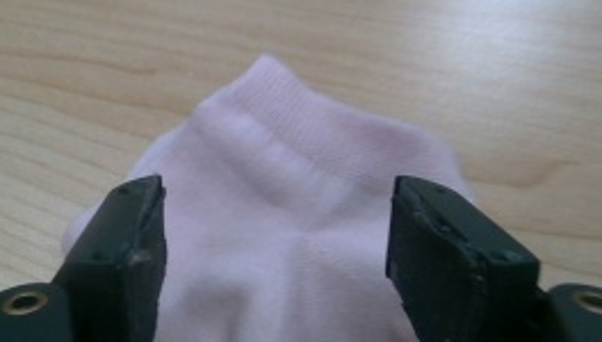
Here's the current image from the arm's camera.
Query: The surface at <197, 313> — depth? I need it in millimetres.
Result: Around 105 millimetres.
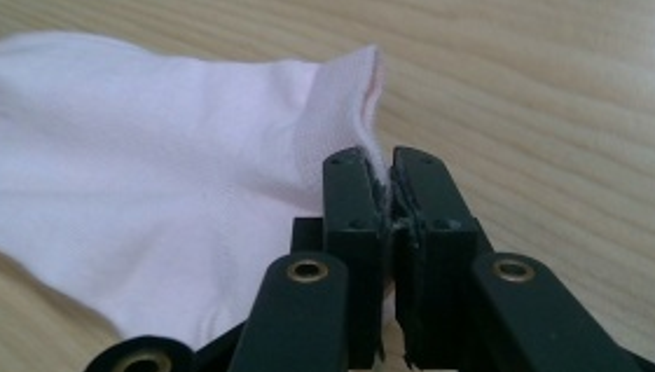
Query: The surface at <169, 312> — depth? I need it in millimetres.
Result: Around 114 millimetres.
